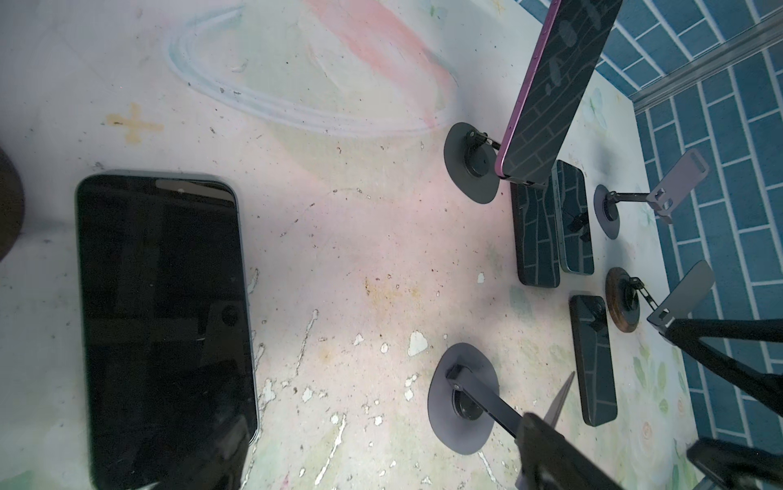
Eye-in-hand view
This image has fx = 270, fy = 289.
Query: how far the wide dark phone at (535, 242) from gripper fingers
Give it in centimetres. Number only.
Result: 30.8
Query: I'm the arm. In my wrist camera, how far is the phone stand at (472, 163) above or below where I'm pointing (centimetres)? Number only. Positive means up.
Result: 4.8
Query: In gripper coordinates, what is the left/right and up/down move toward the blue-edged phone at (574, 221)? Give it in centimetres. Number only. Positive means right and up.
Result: (27.3, -2.9)
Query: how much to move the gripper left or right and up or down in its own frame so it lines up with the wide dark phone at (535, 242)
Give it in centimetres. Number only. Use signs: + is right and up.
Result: (18.8, -3.4)
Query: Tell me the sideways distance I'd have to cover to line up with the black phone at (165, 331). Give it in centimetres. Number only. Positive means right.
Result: -11.3
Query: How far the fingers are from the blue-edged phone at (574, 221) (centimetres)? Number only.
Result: 40.8
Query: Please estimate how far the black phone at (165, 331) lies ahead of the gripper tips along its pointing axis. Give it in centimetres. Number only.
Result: 5.6
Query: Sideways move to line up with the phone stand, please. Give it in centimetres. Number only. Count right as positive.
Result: 10.2
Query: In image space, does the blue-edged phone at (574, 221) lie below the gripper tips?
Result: no
